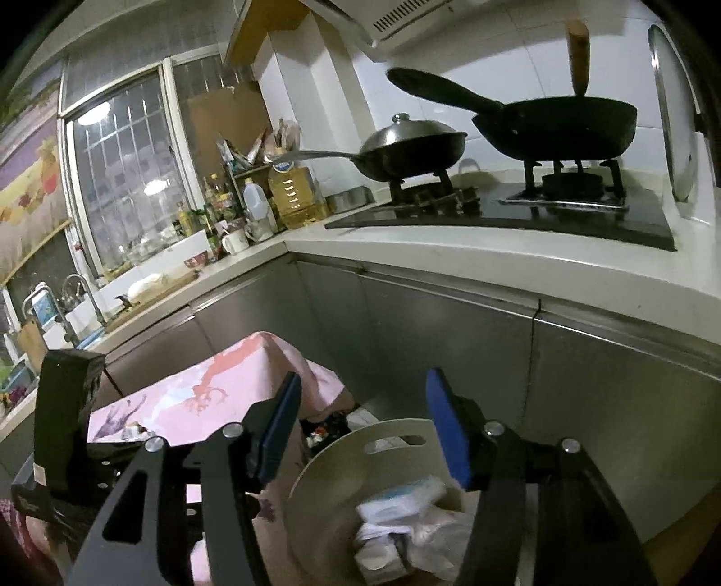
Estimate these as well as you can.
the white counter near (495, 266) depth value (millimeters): 267
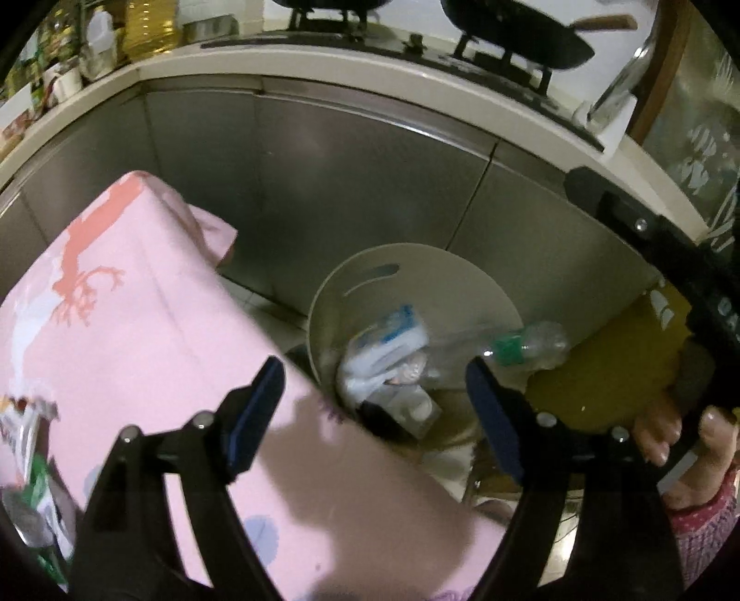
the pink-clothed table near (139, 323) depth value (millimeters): 163
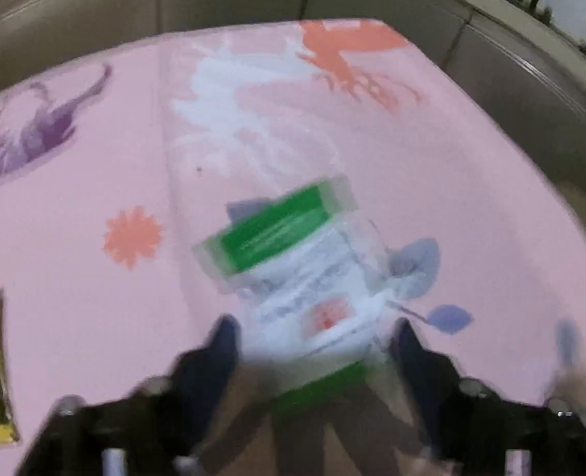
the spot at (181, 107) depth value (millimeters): 188
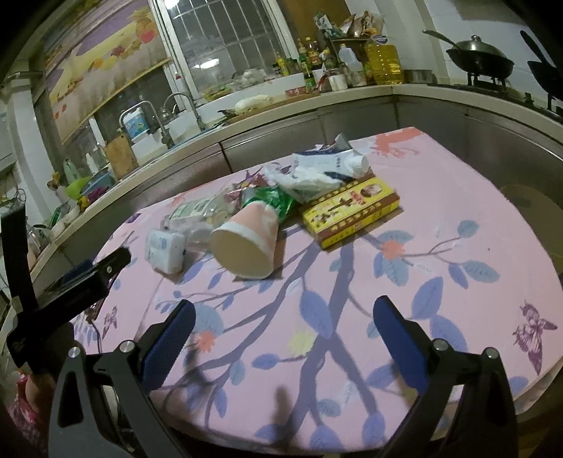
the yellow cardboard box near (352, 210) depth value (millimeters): 244
